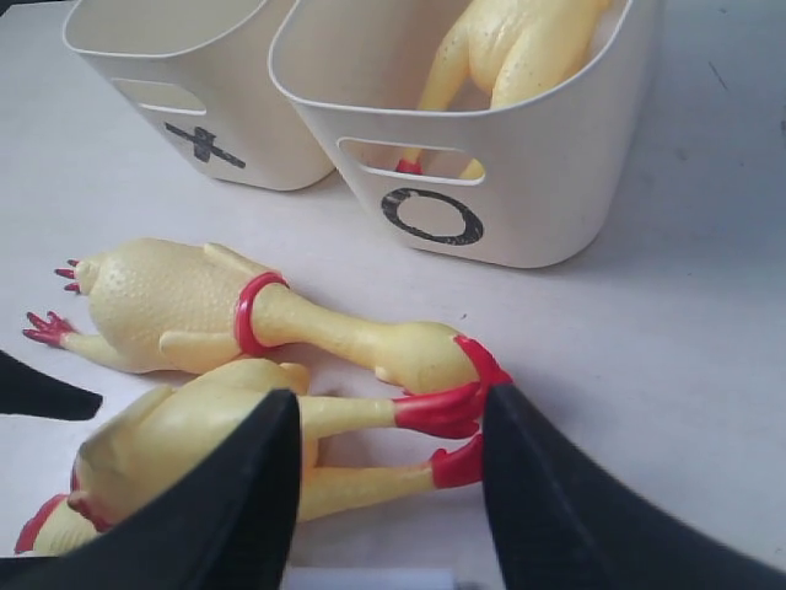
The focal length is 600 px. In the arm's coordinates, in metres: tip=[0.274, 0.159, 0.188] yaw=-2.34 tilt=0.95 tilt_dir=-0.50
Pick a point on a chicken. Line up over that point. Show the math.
Chicken: at (520, 48)
Spot straight below the gripper: (531, 554)
Gap right in the image: about 0.032 m
Gap up in the image: about 0.251 m
Image right, in the arm's axes = (cos(yaw), sin(yaw)) = (cos(-2.34), sin(-2.34)) = (-0.696, -0.718)
Image up, in the arm's axes = (-sin(yaw), cos(yaw)) = (0.718, -0.696)
Move = gap right * image right + gap up * image up = 0.032 * (-0.696, -0.718) + 0.251 * (0.718, -0.696) = (0.158, -0.198) m
New position = tip + move = (0.274, 0.159) + (0.158, -0.198) = (0.432, -0.039) m
Distance to move = sqrt(0.158^2 + (-0.198)^2) = 0.253 m
Already lined up (within 0.02 m)? 0.253 >= 0.02, so no
